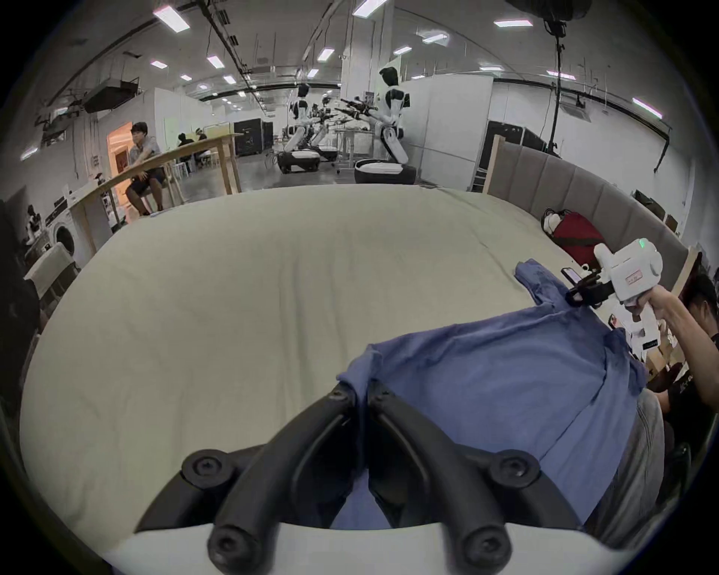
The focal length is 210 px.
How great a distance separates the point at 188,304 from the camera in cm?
26.3

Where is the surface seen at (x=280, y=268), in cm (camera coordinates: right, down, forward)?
(-13.4, -3.3, 34.3)

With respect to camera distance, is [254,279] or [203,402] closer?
[203,402]

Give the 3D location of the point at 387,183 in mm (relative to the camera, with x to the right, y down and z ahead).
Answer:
(313, -1180, 2194)

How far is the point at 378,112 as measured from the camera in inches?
65.03

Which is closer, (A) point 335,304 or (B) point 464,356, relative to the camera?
(B) point 464,356

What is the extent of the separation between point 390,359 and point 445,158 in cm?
315.2

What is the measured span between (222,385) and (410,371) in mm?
196

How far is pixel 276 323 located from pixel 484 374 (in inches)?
9.69

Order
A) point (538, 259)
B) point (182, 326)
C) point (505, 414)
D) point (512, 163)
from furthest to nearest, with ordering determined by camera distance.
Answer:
point (512, 163) → point (538, 259) → point (182, 326) → point (505, 414)

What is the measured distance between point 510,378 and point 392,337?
0.481 feet

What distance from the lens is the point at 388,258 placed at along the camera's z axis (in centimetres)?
38.6

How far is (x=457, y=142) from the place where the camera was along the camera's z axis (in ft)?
7.115

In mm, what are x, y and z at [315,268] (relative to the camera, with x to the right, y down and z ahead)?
(-73, -33, 350)

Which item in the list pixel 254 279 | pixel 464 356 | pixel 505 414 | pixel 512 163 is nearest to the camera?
pixel 505 414

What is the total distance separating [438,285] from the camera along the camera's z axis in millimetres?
335

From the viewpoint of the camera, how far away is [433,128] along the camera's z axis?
2.386 m

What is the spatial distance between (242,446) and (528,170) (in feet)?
4.360

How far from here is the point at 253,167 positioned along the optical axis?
3923 millimetres

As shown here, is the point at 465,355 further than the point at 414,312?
No

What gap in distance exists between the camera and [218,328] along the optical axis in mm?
238

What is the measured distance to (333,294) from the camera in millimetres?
304

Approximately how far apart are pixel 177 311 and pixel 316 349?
0.235 meters
